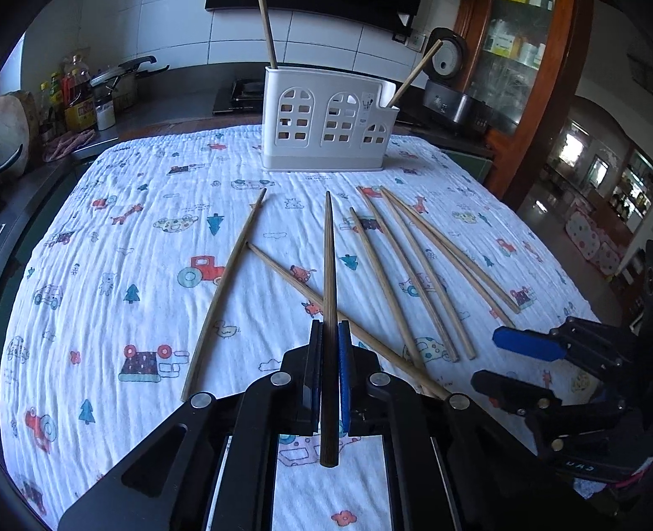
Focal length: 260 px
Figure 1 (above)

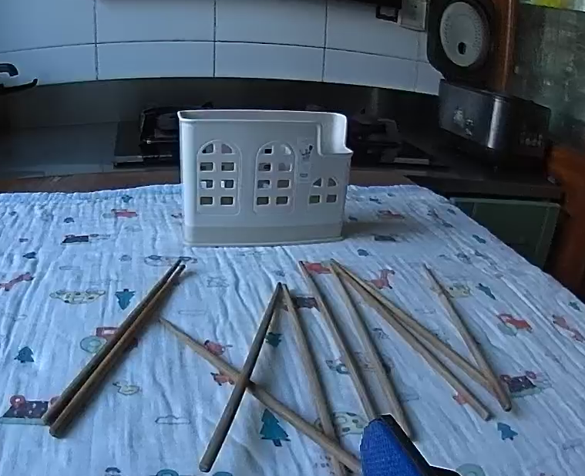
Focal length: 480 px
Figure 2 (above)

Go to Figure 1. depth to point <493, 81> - 82.3 cm
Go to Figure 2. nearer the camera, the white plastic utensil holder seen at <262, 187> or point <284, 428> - Point <284, 428>
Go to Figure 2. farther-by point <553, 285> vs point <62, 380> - 23.4 cm
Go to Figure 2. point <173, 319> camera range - 38.5 cm
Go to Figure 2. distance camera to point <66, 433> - 25.4 cm
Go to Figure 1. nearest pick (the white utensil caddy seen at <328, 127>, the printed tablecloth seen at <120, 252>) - The printed tablecloth
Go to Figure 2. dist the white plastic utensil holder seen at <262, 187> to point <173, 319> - 19.1 cm
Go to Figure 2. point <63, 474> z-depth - 22.4 cm
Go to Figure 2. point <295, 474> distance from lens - 25.5 cm
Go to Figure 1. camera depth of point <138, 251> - 20.0 cm
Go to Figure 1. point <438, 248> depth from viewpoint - 27.1 cm
